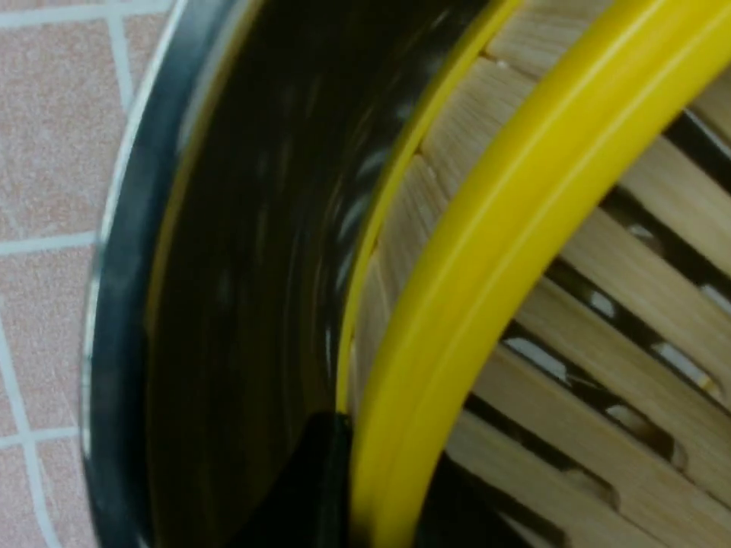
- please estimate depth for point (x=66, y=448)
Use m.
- 0.142 m.
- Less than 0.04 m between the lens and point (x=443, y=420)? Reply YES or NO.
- NO.
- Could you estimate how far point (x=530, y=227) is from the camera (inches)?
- 2.5 in.
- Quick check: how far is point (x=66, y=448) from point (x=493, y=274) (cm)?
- 11.4 cm.
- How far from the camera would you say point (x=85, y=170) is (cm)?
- 12.2 cm.
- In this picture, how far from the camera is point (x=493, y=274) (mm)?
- 64 mm.
